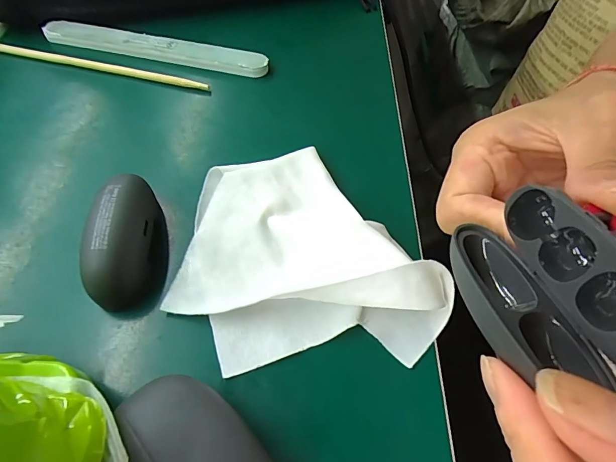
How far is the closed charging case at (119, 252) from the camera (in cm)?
18.2
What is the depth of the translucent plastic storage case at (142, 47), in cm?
28.4
